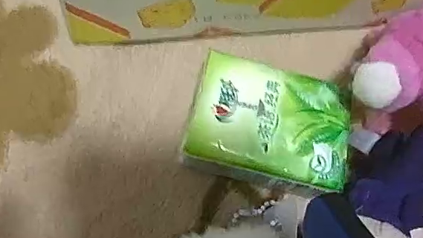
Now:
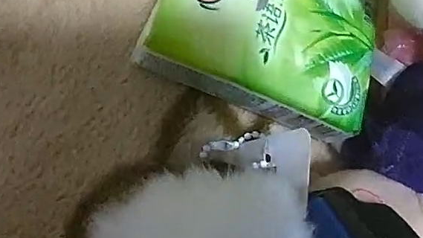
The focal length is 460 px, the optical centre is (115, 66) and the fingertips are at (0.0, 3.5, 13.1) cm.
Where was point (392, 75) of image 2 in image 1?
[371, 143]
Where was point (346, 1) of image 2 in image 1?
[323, 98]
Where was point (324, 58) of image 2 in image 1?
[309, 141]
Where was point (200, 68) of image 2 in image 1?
[221, 160]
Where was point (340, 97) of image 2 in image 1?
[323, 167]
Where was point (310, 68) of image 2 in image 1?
[299, 150]
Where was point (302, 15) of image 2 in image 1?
[290, 114]
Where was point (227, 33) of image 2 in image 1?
[238, 136]
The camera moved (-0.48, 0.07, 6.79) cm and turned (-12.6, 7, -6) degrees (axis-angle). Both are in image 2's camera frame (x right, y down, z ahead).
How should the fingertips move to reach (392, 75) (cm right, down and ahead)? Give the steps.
Match in image 1: (371, 143)
Lens distortion: large, but it has little effect on this depth
Without the rotation = (371, 143) rotated by (12.6, -7, 6) degrees = (295, 61)
Shift in x = 295 − 392 = -97 px
Pixels from centre = 295 − 115 = 180 px
Depth = (focal length × move right − pixels from centre × move ahead) ÷ shift = (460 × (-0.48) − 180 × 6.79) ÷ (-97) = (-220.8 − 1222.2) ÷ (-97) = -1443 ÷ (-97) = 14.9 cm
Right of the camera ≈ 10.4 cm
Down from the camera ≈ 0.3 cm
Offset = (right, down, depth) − fingertips = (10.4, 0.3, 14.9) − (0.0, 3.5, 13.1) = (10.4, -3.2, 1.8) cm
Between the fingers? no
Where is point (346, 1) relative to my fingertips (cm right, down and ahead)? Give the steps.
Match in image 1: (323, 98)
Lens distortion: large, but it has little effect on this depth
Without the rotation = (323, 98) rotated by (12.6, -7, 6) degrees = (260, 15)
Shift in x = 260 − 346 = -86 px
Pixels from centre = 260 − 115 = 145 px
Depth = (focal length × move right − pixels from centre × move ahead) ÷ shift = (460 × (-0.48) − 145 × 6.79) ÷ (-86) = (-220.8 − 984.55) ÷ (-86) = -1205.35 ÷ (-86) = 14.0 cm
Right of the camera ≈ 7.7 cm
Down from the camera ≈ -2.2 cm
Offset = (right, down, depth) − fingertips = (7.7, -2.2, 14.0) − (0.0, 3.5, 13.1) = (7.7, -5.7, 0.9) cm
Between the fingers? no
